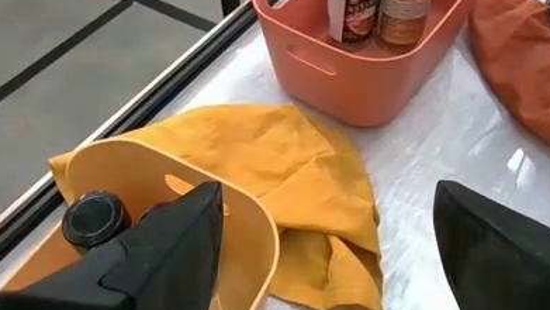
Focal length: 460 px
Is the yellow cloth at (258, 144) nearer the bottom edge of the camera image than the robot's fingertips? No.
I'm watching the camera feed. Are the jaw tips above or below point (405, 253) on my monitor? Above.
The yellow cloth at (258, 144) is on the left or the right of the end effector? Left.
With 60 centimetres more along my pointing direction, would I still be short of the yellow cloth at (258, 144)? No
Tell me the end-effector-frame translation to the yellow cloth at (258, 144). Left: 4.4 centimetres, down: 11.6 centimetres and forward: 32.0 centimetres.
